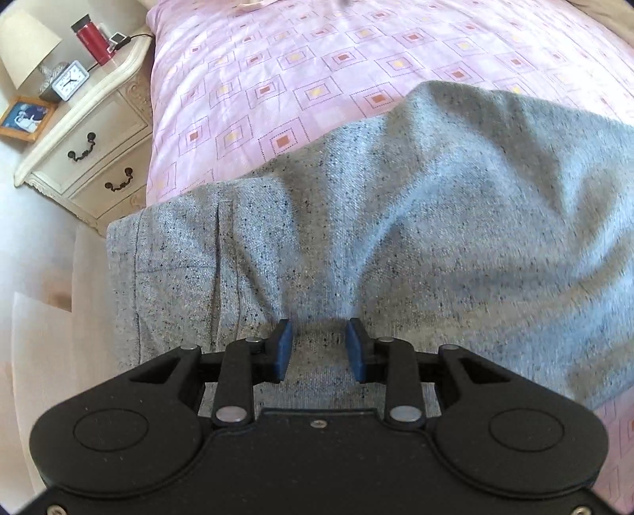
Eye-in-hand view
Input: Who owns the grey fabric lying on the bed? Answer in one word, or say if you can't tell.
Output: Unknown
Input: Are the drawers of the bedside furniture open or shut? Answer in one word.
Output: Shut
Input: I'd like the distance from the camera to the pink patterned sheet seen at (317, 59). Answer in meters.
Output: 0.251
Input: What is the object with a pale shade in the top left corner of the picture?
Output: A lamp
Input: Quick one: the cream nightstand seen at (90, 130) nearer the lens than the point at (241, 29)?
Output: Nope.
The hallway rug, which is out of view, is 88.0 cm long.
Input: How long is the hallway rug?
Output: The hallway rug is 88.0 cm long.
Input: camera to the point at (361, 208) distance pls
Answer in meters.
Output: 0.152
